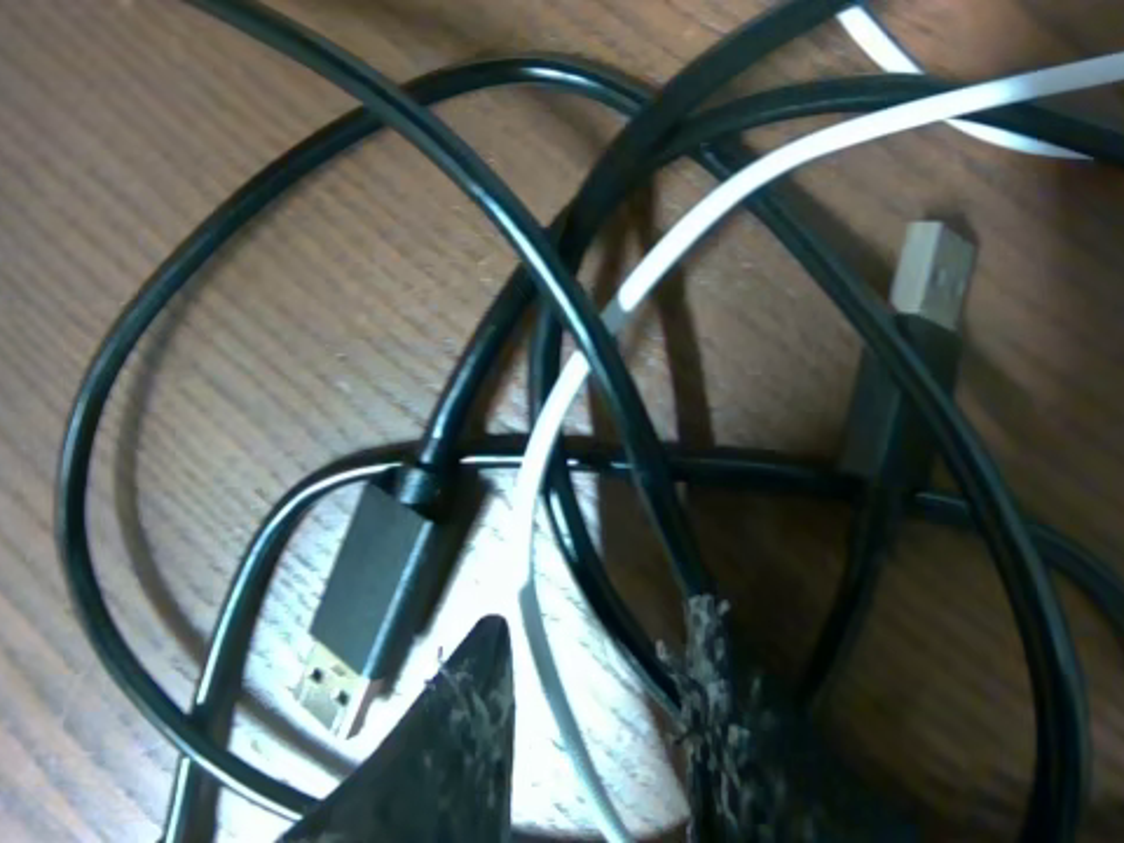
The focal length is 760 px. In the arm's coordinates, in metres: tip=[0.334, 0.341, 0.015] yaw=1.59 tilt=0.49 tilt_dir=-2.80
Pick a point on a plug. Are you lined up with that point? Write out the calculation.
Plug: at (387, 574)
Going straight down, the gripper lands at: (603, 651)
Offset right in the image ≈ -0.031 m
Offset up in the image ≈ 0.012 m
Image right, in the arm's axes = (cos(yaw), sin(yaw)) = (cos(1.59), sin(1.59)) = (-0.019, 1.000)
Image up, in the arm's axes = (-sin(yaw), cos(yaw)) = (-1.000, -0.019)
Move = offset right × image right + offset up × image up = -0.031 × (-0.019, 1.000) + 0.012 × (-1.000, -0.019) = (-0.011, -0.031) m
Target = tip + move = (0.334, 0.341) + (-0.011, -0.031) = (0.323, 0.310) m
Distance to move = √((-0.011)² + (-0.031)²) = 0.033 m
Lined up (within 0.02 m)? 0.033 ≥ 0.02, so no
